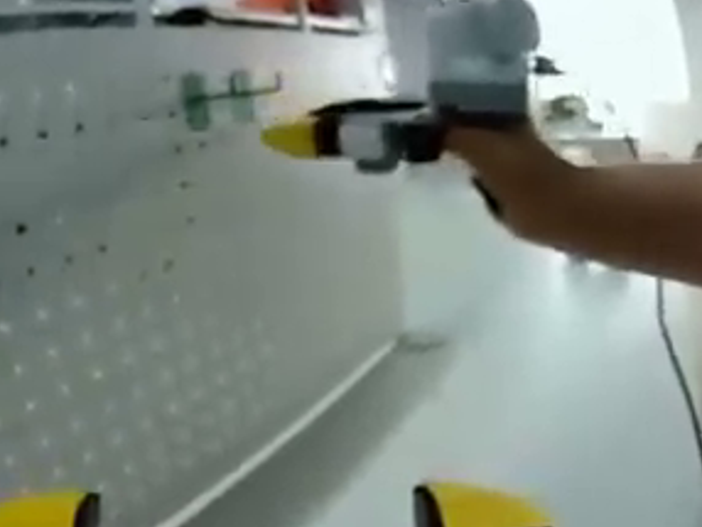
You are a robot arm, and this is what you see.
the surface at (x=646, y=42) depth value (millimeters): 4293
the surface at (x=278, y=128) vs the surface at (x=563, y=420) farther: surface at (x=563, y=420)
depth of the surface at (x=681, y=435) (millimeters): 385
est. distance the surface at (x=74, y=270) to the surface at (x=457, y=234) (millimeters): 953
front-most of the surface at (x=457, y=234), the surface at (x=74, y=270): surface at (x=74, y=270)
